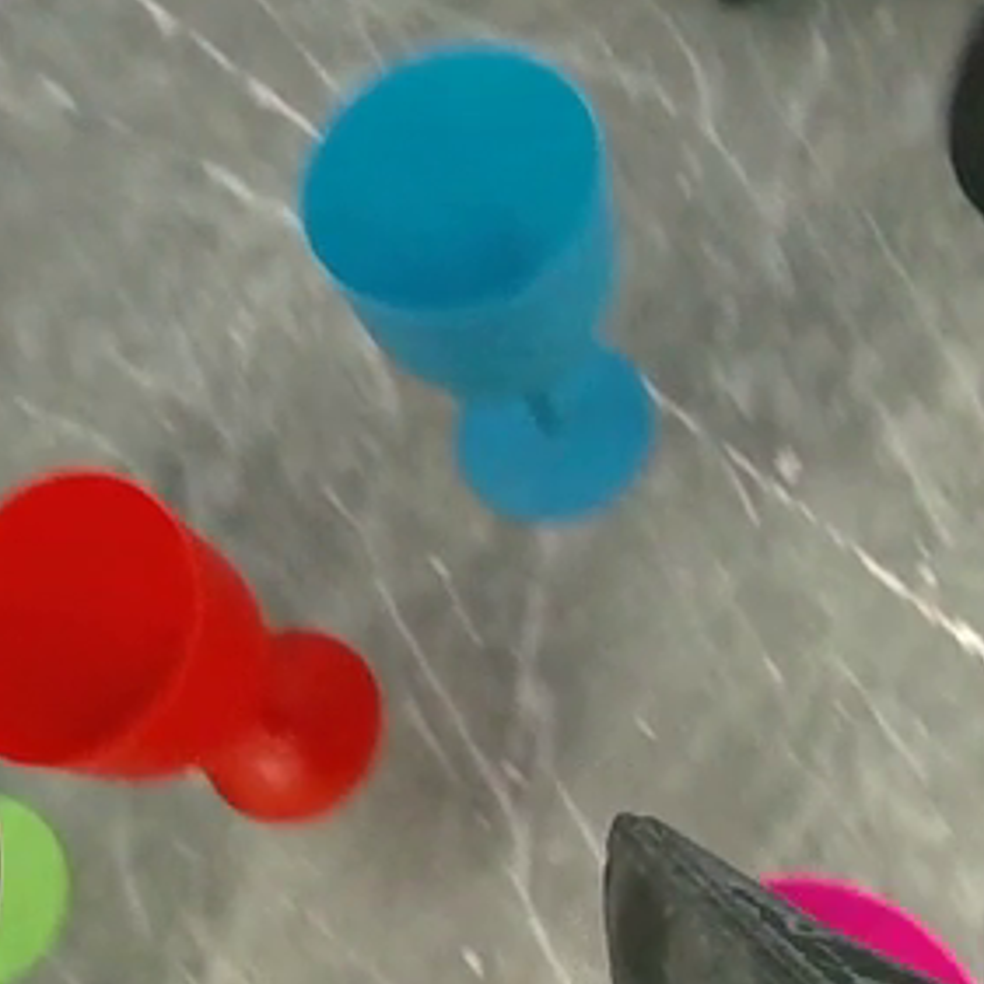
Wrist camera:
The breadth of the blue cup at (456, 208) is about 7.1 cm.
